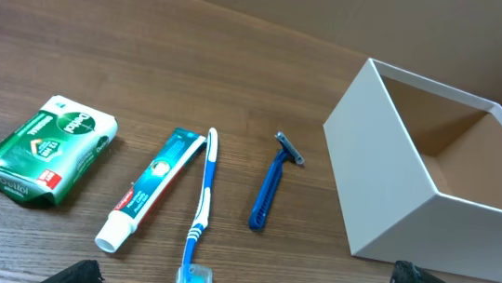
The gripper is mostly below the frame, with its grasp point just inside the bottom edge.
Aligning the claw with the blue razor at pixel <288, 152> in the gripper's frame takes 4.5 cm to the right and 5.7 cm down.
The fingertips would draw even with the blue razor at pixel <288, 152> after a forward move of 23.3 cm.
